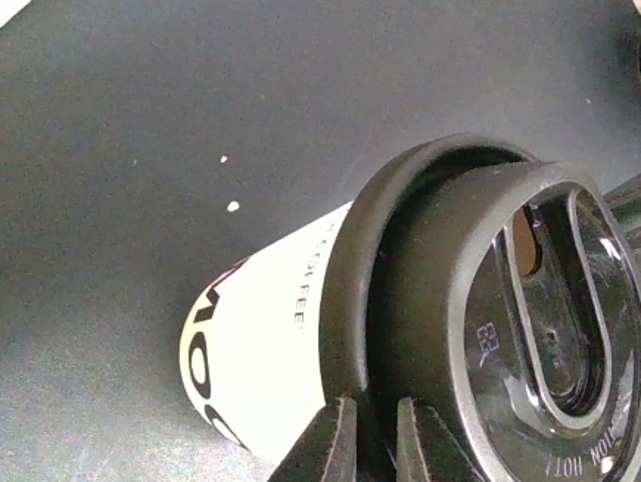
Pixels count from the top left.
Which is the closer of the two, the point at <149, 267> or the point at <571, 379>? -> point at <571, 379>
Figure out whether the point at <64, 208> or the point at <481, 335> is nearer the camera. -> point at <481, 335>
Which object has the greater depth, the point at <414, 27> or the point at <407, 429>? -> point at <414, 27>
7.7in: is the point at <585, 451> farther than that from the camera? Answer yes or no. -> no
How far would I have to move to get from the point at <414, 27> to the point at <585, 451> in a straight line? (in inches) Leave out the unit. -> 8.9
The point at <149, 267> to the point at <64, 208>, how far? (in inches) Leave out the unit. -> 1.2
